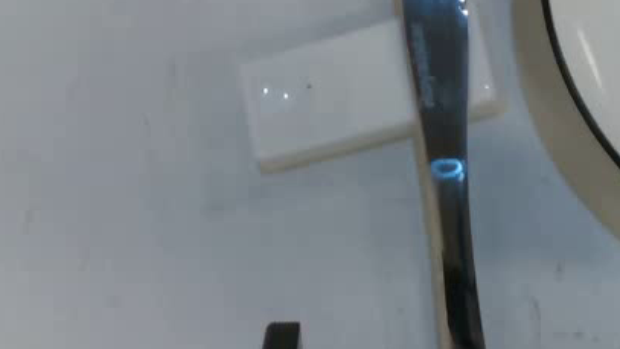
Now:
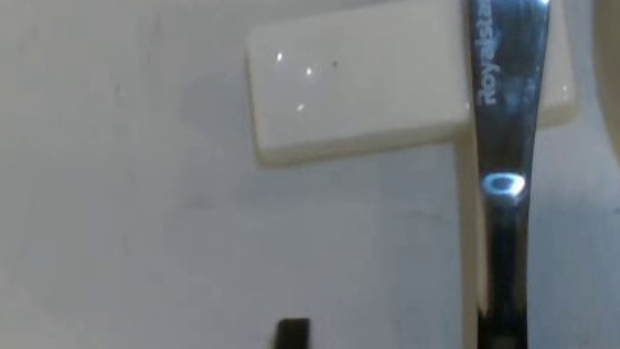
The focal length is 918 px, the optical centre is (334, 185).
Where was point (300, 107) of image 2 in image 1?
[285, 124]
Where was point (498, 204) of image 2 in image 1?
[444, 185]
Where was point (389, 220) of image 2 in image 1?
[365, 205]
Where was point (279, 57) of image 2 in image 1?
[265, 86]
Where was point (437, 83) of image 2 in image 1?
[389, 93]
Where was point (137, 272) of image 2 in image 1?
[175, 264]
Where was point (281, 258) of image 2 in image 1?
[284, 243]
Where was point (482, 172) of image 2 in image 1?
[429, 160]
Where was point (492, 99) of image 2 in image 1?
[431, 103]
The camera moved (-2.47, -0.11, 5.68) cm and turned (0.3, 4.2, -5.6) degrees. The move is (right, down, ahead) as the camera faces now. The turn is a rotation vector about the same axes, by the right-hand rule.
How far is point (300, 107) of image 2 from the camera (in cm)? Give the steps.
Same point in image 1: (285, 124)
Lens distortion: small
Corrected for the turn = (285, 124) rotated by (-0.3, -4.2, 5.6) degrees = (223, 121)
Disparity in x = 223 - 300 = -77 px
Pixels from centre = 223 - 334 = -111 px
Depth = (focal length · move right - pixels from centre · move ahead) / disparity = (918 · (-2.47) - (-111) · 5.68) / (-77) = (-2267.46 - (-630.48)) / (-77) = -1636.98 / (-77) = 21.3 cm
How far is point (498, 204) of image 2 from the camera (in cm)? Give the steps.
Same point in image 1: (444, 185)
Lens distortion: small
Corrected for the turn = (444, 185) rotated by (-0.3, -4.2, 5.6) degrees = (376, 197)
Disparity in x = 376 - 498 = -122 px
Pixels from centre = 376 - 334 = 42 px
Depth = (focal length · move right - pixels from centre · move ahead) / disparity = (918 · (-2.47) - 42 · 5.68) / (-122) = (-2267.46 - 238.56) / (-122) = -2506.02 / (-122) = 20.5 cm
